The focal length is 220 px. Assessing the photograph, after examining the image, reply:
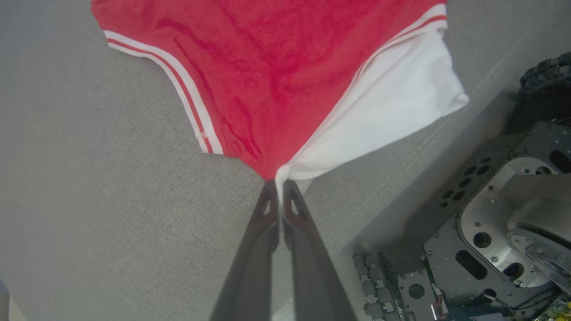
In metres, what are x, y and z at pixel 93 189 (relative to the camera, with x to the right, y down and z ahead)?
(-0.187, 0.031, 0.212)

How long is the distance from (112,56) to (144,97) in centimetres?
6.2

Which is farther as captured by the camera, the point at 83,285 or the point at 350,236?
the point at 83,285

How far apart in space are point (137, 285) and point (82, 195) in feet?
0.344

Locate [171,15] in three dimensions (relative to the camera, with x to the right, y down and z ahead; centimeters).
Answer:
(-9.8, -12.3, 18.7)

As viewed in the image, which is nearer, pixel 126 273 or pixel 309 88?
pixel 309 88

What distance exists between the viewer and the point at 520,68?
0.171 m

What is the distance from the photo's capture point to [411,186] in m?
0.184

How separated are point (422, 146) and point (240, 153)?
15.1cm

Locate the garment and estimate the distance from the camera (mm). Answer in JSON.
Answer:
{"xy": [276, 80], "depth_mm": 180}

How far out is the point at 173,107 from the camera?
0.199 metres

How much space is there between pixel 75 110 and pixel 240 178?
192 millimetres

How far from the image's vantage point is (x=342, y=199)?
0.189 m

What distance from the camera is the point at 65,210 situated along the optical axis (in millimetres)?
219

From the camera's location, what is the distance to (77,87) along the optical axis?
221mm

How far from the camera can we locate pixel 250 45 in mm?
181

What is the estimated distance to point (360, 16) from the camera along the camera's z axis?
0.169 meters

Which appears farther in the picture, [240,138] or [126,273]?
[126,273]
